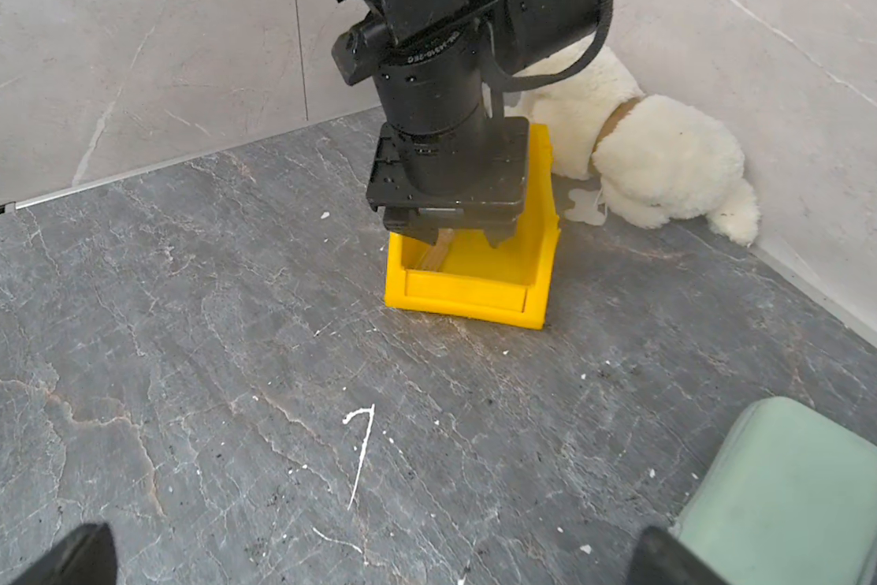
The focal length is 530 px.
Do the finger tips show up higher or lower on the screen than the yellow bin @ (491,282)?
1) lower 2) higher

1

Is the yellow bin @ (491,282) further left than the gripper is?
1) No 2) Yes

1

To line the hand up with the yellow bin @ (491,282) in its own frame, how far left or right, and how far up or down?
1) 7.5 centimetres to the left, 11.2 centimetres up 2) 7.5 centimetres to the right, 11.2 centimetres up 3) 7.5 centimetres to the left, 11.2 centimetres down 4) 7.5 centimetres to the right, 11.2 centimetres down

4

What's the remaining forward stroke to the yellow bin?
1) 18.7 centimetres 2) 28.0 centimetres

2

